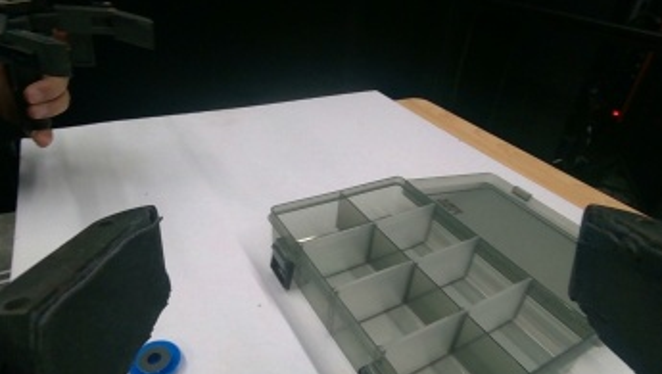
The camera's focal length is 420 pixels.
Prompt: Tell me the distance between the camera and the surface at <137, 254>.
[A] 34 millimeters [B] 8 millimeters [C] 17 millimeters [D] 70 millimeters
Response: D

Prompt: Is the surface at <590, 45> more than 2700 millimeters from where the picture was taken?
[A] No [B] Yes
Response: A

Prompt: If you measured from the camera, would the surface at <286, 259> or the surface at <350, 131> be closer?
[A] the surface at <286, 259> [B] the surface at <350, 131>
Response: A

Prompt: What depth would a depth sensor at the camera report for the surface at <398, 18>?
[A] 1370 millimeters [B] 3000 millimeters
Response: A

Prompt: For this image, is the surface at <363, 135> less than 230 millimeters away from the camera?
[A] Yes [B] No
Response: B

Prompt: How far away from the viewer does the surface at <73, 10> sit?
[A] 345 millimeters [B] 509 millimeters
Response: A

